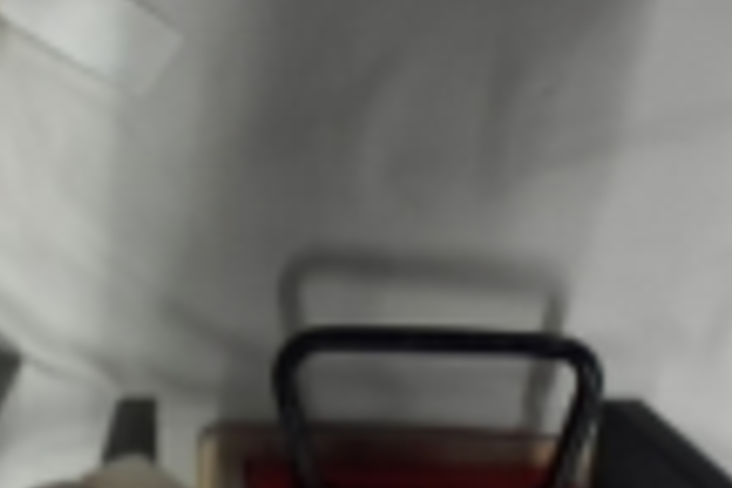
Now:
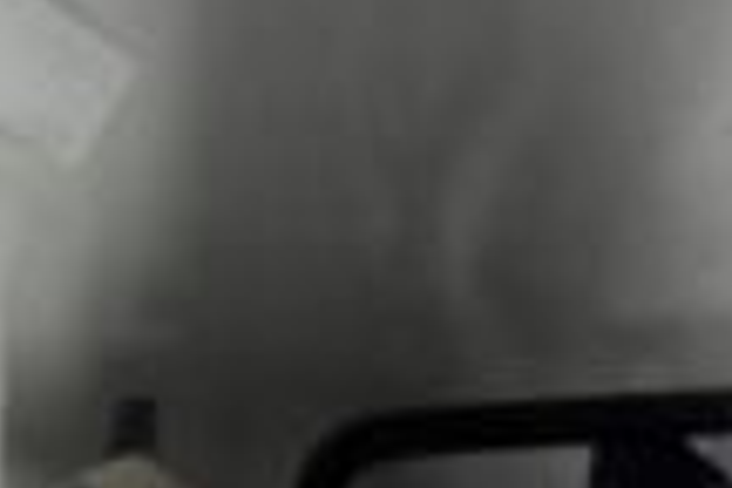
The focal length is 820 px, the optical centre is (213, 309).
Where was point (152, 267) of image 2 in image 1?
[185, 163]
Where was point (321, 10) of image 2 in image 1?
[297, 8]
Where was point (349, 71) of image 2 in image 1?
[311, 47]
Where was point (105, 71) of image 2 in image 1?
[162, 41]
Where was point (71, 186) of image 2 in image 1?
[138, 110]
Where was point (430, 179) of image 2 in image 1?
[357, 117]
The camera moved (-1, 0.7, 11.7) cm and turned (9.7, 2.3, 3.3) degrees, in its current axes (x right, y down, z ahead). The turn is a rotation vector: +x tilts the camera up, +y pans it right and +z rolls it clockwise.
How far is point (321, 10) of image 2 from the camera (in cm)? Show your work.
Match in image 1: (297, 8)
Lens distortion: small
With the camera's turn undone = (297, 8) rotated by (-9.7, -2.3, -3.3) degrees = (248, 155)
Parallax in y = 155 - 10 = 145 px
Pixels from centre = 155 - 309 = -154 px
Depth = (focal length · move down - pixels from centre · move ahead) / parallax = (820 · 0.7 - (-154) · 11.7) / 145 = (574 - (-1801.8)) / 145 = 2375.8 / 145 = 16.4 cm
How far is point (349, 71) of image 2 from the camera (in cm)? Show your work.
Match in image 1: (311, 47)
Lens distortion: small
With the camera's turn undone = (311, 47) rotated by (-9.7, -2.3, -3.3) degrees = (264, 190)
Parallax in y = 190 - 71 = 119 px
Pixels from centre = 190 - 309 = -119 px
Depth = (focal length · move down - pixels from centre · move ahead) / parallax = (820 · 0.7 - (-119) · 11.7) / 119 = (574 - (-1392.3)) / 119 = 1966.3 / 119 = 16.5 cm
